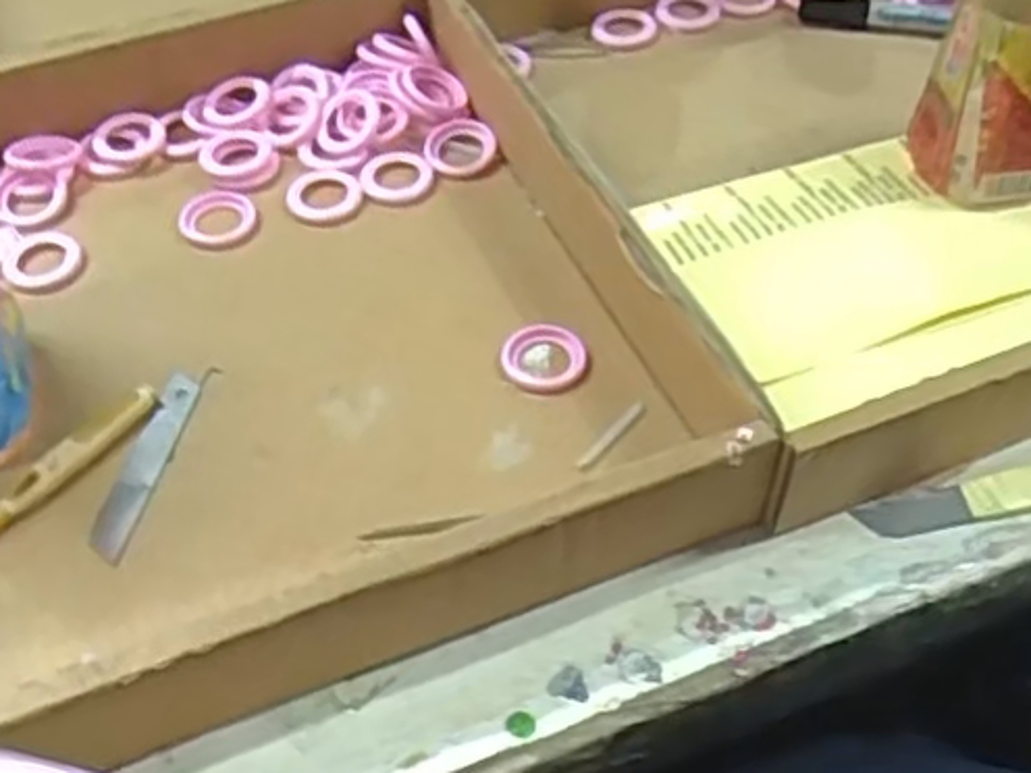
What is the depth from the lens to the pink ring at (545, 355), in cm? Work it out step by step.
Edge pixels: (498, 359), (591, 359)
Actual span across the view ~ 4.1 cm
Span in pixels = 591 - 498 = 93 px
Focal length ~ 1230 px
Distance = focal length * actual span / span in pixels = 1230 * 4.1 / 93 = 54.2 cm
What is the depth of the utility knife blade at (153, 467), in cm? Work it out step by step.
Edge pixels: (190, 375), (98, 555)
Actual span across the view ~ 8.6 cm
Span in pixels = sqrt((190 - 98)**2 + (555 - 375)**2) = 202 px
Distance = focal length * actual span / span in pixels = 1230 * 8.6 / 202 = 52.4 cm
